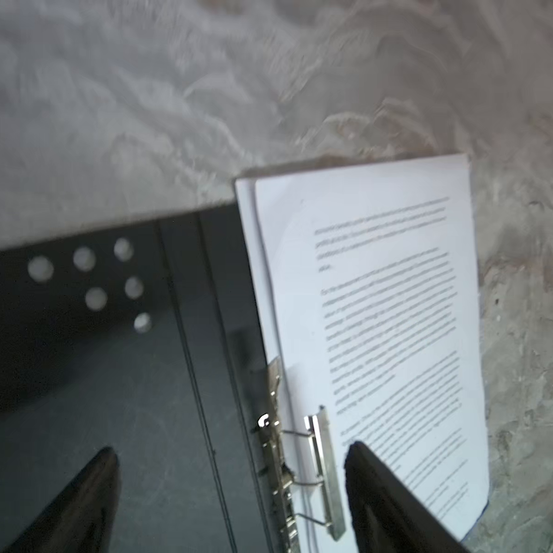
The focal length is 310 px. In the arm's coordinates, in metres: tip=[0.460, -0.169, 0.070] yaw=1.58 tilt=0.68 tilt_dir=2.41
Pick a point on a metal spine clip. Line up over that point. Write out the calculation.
Metal spine clip: at (270, 431)
Where the gripper would land: (173, 408)
Gap right in the image: about 0.054 m
Gap up in the image: about -0.021 m
Image right, in the arm's axes = (cos(yaw), sin(yaw)) = (cos(1.58), sin(1.58)) = (-0.009, 1.000)
Image up, in the arm's axes = (-sin(yaw), cos(yaw)) = (-1.000, -0.009)
Move = gap right * image right + gap up * image up = 0.054 * (-0.009, 1.000) + (-0.021) * (-1.000, -0.009) = (0.021, 0.054) m
Goal = tip + move = (0.460, -0.169) + (0.021, 0.054) = (0.481, -0.115) m
Distance to move = sqrt(0.021^2 + 0.054^2) = 0.058 m
Already lined up (within 0.02 m)? 0.058 >= 0.02, so no
